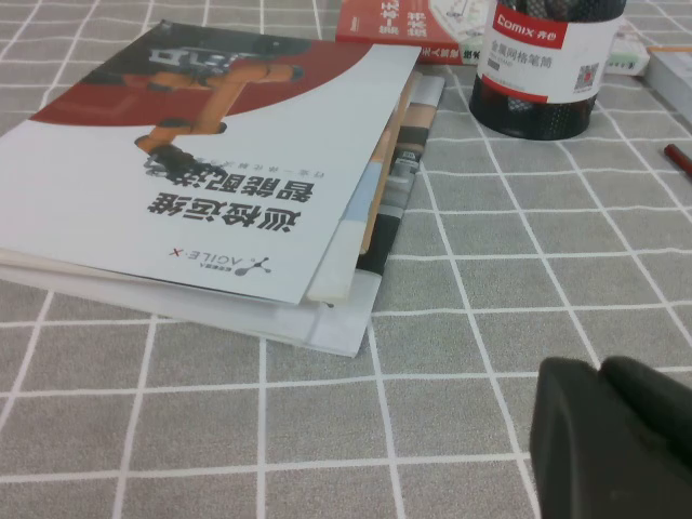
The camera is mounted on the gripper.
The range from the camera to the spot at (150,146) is 37 cm.
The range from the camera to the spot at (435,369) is 27 cm.
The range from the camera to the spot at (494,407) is 26 cm.
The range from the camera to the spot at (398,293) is 31 cm.
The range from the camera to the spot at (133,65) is 45 cm.
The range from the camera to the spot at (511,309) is 30 cm.
